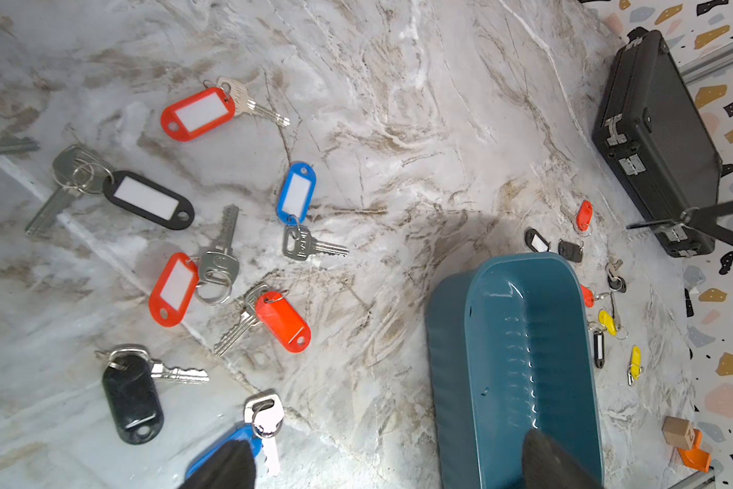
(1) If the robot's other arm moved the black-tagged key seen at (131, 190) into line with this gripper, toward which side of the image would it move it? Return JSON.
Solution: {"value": "right"}
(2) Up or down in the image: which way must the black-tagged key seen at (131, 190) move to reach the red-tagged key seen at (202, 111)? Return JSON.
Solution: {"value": "up"}
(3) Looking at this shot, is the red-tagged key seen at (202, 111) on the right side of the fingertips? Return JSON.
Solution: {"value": false}
